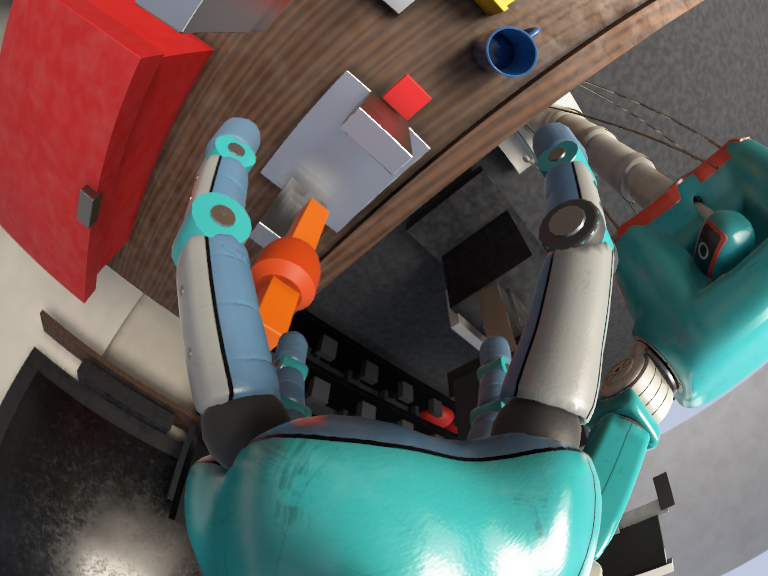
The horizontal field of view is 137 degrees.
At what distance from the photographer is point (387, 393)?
8.373ft

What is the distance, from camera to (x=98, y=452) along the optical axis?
1.015 meters

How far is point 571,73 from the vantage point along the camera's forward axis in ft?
1.491

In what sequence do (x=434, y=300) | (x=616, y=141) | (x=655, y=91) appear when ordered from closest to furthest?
(x=616, y=141) < (x=655, y=91) < (x=434, y=300)

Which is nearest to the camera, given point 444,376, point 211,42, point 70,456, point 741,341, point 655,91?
point 741,341

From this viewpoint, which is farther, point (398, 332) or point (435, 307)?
point (398, 332)

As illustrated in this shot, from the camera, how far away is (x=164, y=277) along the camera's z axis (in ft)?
2.924

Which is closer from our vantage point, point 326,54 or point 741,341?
point 741,341

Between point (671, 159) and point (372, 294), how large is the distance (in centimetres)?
214.8

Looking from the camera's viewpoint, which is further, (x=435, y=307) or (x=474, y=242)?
(x=435, y=307)

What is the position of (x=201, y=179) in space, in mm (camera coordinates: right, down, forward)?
(-43, -26, 65)

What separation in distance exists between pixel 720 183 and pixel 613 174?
12.09 inches

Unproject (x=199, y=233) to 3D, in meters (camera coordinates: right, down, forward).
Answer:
(-0.036, -0.011, 0.055)

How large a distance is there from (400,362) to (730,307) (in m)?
2.444

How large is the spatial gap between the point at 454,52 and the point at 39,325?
2.252m

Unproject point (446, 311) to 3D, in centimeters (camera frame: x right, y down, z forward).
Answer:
(42.8, 16.1, 217.3)

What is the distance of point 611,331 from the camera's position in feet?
7.470

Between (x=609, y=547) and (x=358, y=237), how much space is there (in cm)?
184.3

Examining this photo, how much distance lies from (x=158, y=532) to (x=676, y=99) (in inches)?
142.27

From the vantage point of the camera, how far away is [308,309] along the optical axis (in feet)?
7.271

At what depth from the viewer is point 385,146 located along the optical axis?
0.398 meters

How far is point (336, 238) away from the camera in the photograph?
781 millimetres

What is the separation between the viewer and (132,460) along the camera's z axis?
114.1cm
